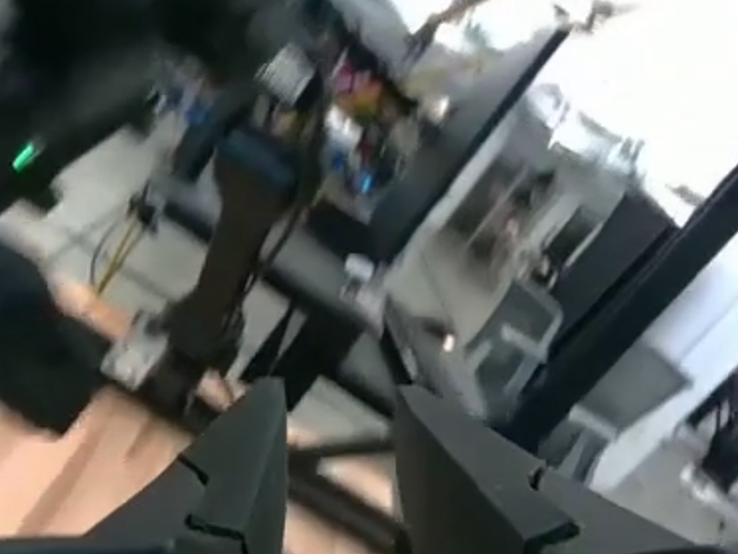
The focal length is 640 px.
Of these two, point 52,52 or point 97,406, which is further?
point 97,406

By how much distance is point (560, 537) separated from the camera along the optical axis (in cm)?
6.2

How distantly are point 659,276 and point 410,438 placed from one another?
0.623m

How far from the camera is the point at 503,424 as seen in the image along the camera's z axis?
74.8 centimetres

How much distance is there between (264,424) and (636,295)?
645 millimetres

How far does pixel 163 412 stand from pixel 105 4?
0.652 meters

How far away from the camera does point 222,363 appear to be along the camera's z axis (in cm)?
71.5

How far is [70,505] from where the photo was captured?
1.857 feet

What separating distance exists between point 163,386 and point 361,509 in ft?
1.020

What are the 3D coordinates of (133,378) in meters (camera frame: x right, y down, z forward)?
(-0.286, 0.123, 0.744)

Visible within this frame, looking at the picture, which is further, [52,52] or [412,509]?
[52,52]

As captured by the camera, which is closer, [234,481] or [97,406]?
[234,481]

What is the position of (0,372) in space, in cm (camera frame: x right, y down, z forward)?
(-9.6, 2.5, 15.5)

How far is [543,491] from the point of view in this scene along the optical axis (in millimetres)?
71

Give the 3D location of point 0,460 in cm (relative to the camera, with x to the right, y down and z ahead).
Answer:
(-34.6, 17.2, 55.7)

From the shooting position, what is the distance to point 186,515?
0.061 metres

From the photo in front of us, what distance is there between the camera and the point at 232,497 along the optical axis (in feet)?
0.213

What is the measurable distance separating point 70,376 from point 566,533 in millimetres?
145

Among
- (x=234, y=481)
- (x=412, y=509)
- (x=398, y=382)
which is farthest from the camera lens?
(x=398, y=382)

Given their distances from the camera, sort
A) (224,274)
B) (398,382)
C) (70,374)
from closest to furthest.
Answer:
(70,374)
(224,274)
(398,382)

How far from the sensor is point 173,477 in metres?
0.069

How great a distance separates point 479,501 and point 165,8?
17.9 centimetres

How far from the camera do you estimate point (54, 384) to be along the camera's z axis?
16.4cm
